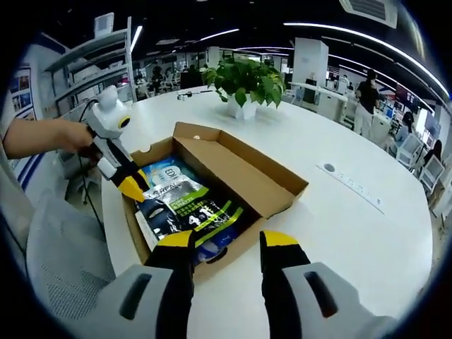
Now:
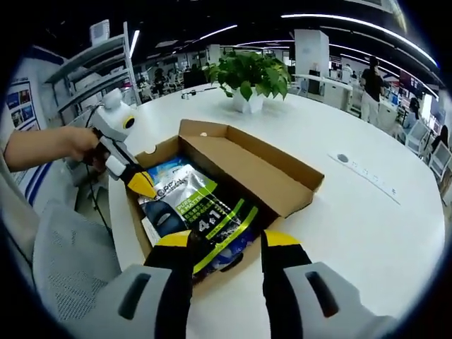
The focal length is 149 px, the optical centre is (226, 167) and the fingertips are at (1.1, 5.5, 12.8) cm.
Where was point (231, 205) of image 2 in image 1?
[220, 205]
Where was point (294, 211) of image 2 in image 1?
[275, 213]
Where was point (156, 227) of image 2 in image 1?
[148, 219]
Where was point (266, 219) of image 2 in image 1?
[249, 219]
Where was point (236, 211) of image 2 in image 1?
[223, 210]
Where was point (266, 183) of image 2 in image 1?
[252, 187]
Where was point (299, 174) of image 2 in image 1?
[285, 181]
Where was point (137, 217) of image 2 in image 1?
[131, 212]
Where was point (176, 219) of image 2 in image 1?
[168, 214]
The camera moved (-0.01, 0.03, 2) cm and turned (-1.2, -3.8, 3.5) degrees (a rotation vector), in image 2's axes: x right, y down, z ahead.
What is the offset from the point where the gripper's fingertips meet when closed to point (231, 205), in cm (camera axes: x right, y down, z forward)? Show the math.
In image 1: (220, 205)
Lens distortion: small
Without the rotation = (220, 205) rotated by (1.2, 3.8, -3.5) degrees = (232, 202)
Parallax in y = 202 - 205 = -3 px, too small to triangulate
Depth by eye ~ 20.2 cm
Right of the camera = (x - centre x) * depth / focal length = (231 - 226) * 20.2 / 149 = 0.7 cm
Down from the camera = (y - centre y) * depth / focal length = (205 - 167) * 20.2 / 149 = 5.2 cm
From the fingertips = (right, down, depth) - fingertips = (0.7, 5.2, 20.2) - (1.1, 5.5, 12.8) = (-0.4, -0.3, 7.4) cm
Between the fingers? no
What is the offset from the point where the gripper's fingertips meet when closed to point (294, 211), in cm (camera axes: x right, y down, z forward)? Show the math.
In image 1: (275, 213)
Lens distortion: too large to triangulate
Depth by eye ~ 16.0 cm
Right of the camera ~ 8.2 cm
Down from the camera ~ 5.3 cm
From the fingertips = (right, down, depth) - fingertips = (8.2, 5.3, 16.0) - (1.1, 5.5, 12.8) = (7.1, -0.2, 3.2) cm
Between the fingers? no
